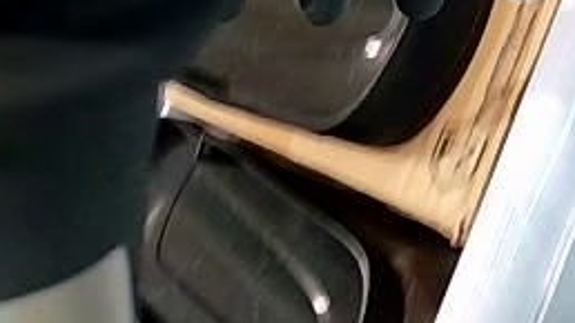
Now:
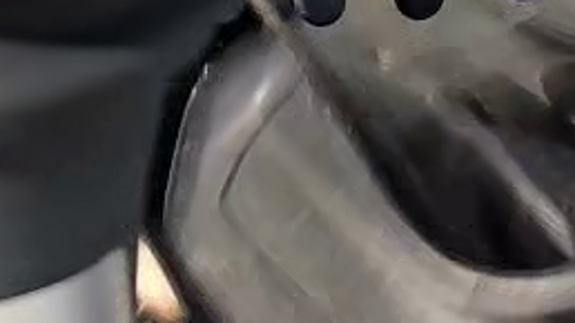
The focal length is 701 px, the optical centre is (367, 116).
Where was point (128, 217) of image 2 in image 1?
on the gripper
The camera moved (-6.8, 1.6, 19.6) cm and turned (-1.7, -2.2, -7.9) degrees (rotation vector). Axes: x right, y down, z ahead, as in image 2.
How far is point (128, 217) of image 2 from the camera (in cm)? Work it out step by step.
Match in image 1: it moves with the camera, so can't triangulate
Estimated depth ≈ 7.1 cm
